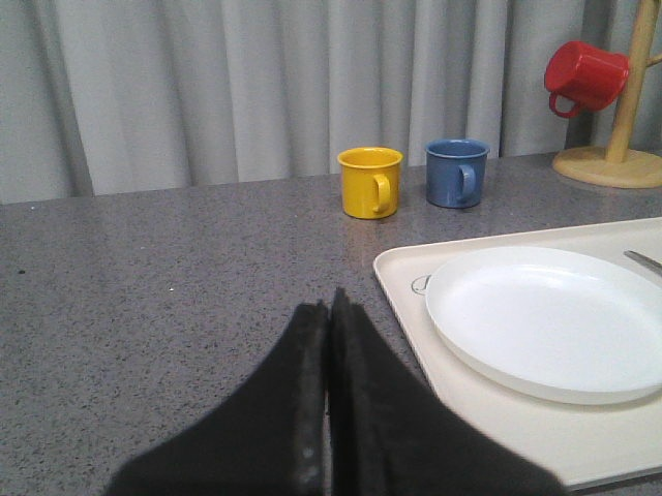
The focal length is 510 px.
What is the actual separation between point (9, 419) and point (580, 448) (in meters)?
0.350

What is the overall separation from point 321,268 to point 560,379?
0.232 meters

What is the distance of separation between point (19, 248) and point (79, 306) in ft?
0.562

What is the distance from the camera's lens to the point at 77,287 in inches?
18.70

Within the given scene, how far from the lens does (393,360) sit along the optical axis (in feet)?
0.290

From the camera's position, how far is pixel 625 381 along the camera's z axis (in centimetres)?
32.9

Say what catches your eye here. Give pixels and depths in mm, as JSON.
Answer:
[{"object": "tray", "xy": [414, 311], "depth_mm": 417}]

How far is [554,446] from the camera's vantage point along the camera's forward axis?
11.43 inches

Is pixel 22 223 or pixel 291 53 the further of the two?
pixel 291 53

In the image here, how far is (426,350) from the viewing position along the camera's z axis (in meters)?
0.370

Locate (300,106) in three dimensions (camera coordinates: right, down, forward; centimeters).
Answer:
(-4.5, -16.8, 72.3)

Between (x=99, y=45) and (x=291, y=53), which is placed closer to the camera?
(x=99, y=45)

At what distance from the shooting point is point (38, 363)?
0.378 meters

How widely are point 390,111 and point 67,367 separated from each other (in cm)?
54.1

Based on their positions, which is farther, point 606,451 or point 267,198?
point 267,198

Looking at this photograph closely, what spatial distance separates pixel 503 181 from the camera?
0.692m

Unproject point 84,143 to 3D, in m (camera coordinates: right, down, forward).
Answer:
(-0.328, -0.109, 0.677)

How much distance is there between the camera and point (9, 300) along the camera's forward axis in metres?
0.461
